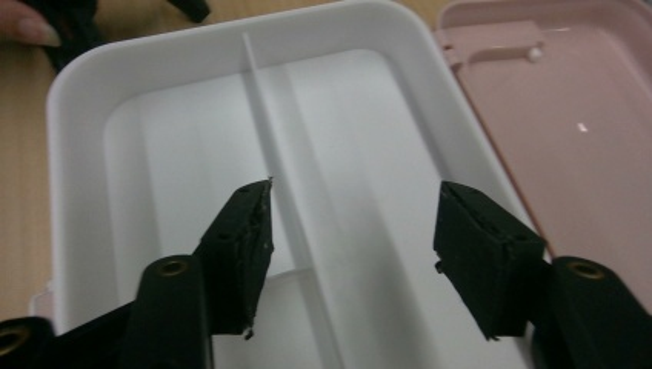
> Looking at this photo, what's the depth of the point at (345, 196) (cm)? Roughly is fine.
15 centimeters
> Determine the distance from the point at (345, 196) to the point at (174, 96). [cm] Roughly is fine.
9 centimeters
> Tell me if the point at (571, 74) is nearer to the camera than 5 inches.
no
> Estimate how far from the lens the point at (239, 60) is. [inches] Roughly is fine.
6 inches
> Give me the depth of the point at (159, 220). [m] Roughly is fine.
0.14 meters
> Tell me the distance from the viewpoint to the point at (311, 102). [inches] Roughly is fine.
6 inches
